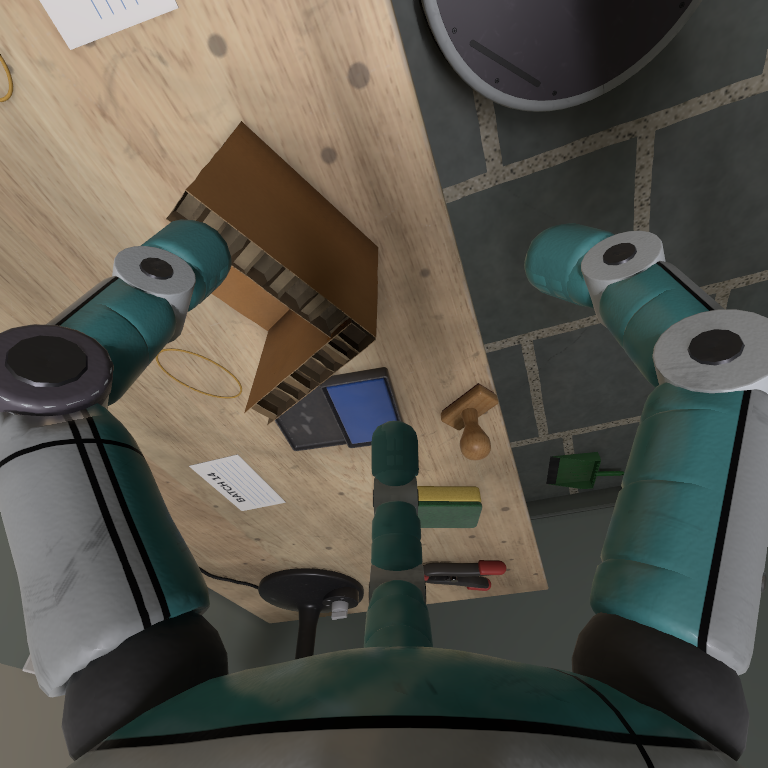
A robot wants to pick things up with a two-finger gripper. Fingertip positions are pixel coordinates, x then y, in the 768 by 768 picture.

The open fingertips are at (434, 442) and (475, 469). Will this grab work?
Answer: No

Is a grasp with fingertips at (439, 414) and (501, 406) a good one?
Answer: No

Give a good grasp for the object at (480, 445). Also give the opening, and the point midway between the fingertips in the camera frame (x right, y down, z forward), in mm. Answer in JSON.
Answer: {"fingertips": [[454, 449], [496, 413]], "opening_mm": 70, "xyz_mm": [95, 51, 462]}

